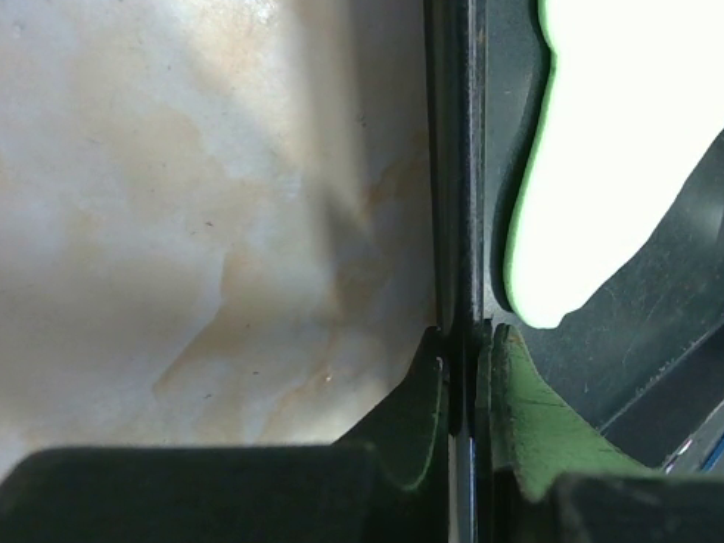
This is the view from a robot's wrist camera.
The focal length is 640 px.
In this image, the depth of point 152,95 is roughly 9.5 cm.
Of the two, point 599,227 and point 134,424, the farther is point 599,227.
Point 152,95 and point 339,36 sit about 3.2 cm from each other.
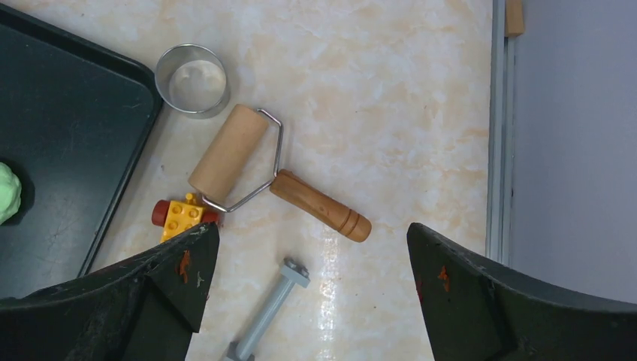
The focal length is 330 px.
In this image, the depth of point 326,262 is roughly 36.5 cm.
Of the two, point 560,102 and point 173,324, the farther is point 560,102.
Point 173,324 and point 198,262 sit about 2.6 cm from each other.
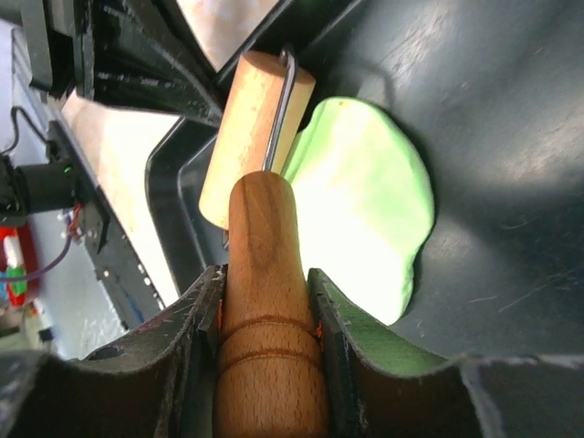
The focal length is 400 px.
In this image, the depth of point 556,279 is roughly 15.1 cm.
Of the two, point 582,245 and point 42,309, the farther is point 42,309.
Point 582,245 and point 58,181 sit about 52.9 cm from each other.
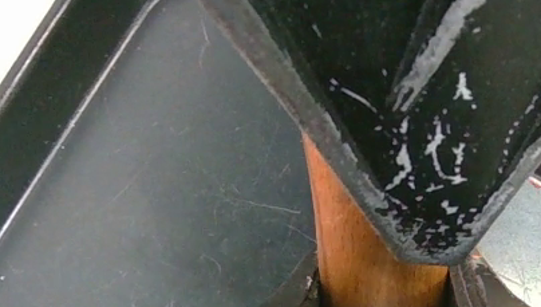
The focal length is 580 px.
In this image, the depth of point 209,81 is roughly 23.2 cm.
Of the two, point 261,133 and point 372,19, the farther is point 261,133.
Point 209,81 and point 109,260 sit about 7.7 cm from each other.
